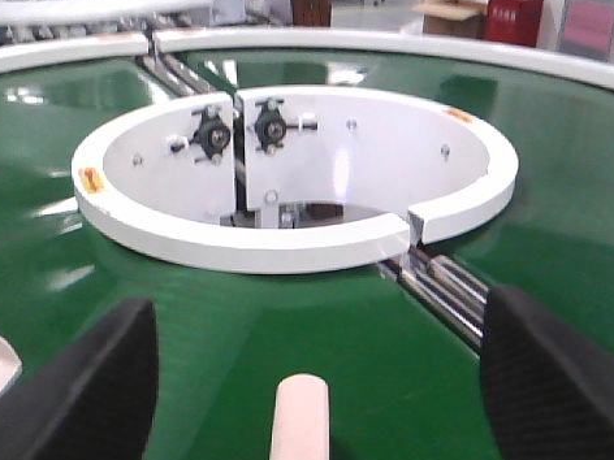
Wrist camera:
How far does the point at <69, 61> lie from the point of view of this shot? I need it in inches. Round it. 57 inches
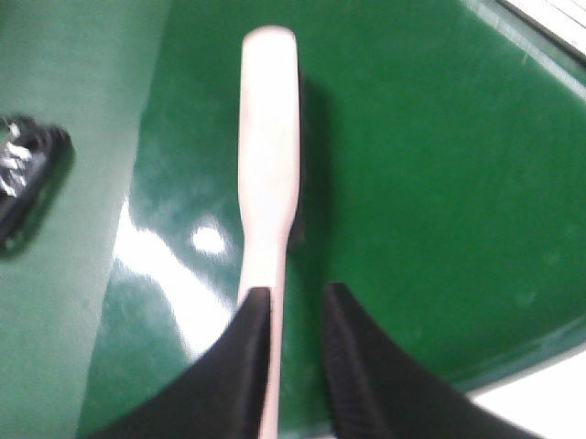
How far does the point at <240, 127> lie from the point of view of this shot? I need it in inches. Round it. 11 inches
